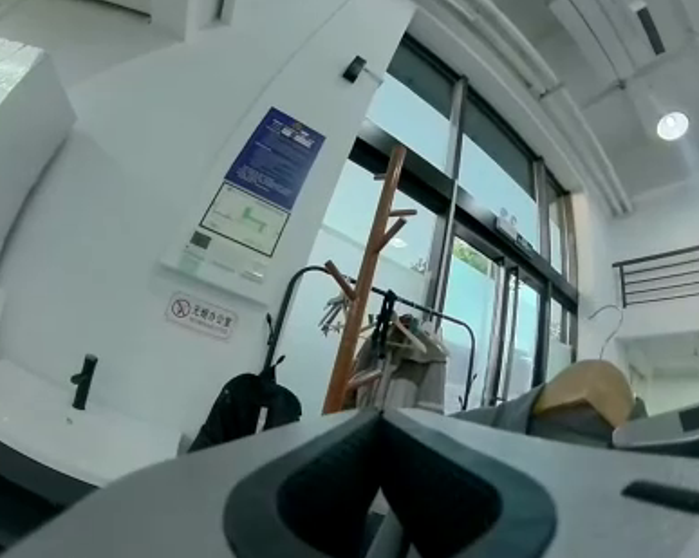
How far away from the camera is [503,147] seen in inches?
115.57

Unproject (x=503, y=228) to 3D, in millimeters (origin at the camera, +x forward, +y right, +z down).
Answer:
(2235, 1407, -472)

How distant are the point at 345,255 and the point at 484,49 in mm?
3115

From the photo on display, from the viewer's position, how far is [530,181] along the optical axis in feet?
10.441

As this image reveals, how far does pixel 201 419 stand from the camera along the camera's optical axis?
0.853 m

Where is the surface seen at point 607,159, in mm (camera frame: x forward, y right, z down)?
(2996, 4071, -1937)

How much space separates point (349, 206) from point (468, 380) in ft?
4.131

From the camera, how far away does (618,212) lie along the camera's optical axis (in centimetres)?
384.3

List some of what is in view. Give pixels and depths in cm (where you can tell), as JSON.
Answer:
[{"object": "wooden hanger", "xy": [589, 390]}, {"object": "grey garment", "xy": [517, 409]}, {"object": "orange coat rack", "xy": [369, 273], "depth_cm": 53.5}, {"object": "black tap", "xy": [85, 378]}, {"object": "white counter", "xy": [18, 425]}, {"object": "black backpack", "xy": [244, 405], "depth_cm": 81.3}]

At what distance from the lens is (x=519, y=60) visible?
2.389 meters

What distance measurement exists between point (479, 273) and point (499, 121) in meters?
2.409

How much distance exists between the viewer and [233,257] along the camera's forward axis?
3.203 ft

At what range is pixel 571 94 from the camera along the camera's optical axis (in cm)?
298.8

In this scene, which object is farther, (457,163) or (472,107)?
(472,107)

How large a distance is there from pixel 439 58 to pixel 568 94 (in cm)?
181.2

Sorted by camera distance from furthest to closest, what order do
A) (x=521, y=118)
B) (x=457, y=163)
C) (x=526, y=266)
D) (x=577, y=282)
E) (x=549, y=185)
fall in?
(x=549, y=185)
(x=577, y=282)
(x=521, y=118)
(x=526, y=266)
(x=457, y=163)

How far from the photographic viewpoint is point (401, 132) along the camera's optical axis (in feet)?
6.598

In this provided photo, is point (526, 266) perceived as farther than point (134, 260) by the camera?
Yes
